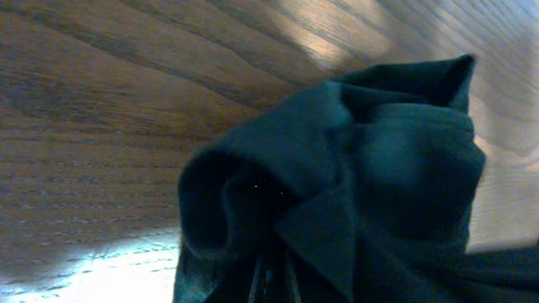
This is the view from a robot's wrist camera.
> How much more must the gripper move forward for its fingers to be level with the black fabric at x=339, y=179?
That'd be 0.033 meters.
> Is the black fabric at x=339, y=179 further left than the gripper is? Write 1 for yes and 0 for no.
0
